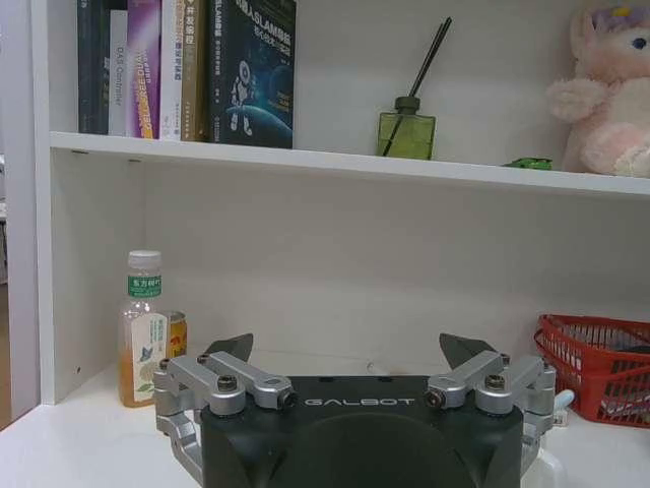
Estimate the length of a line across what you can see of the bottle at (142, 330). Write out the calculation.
True span ≈ 20.3 cm
Edges: (142, 250), (142, 405)
Span in pixels = 405 - 250 = 155 px
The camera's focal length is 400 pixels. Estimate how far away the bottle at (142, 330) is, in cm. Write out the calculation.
Distance from the camera = focal length * true span / span in pixels = 400 * 20.3 / 155 = 52.4 cm
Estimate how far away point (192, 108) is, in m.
0.492
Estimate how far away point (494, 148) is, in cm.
68.2
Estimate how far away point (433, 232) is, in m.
0.701
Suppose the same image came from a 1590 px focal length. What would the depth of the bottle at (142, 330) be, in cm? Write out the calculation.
Distance from the camera = focal length * true span / span in pixels = 1590 * 20.3 / 155 = 208.2 cm
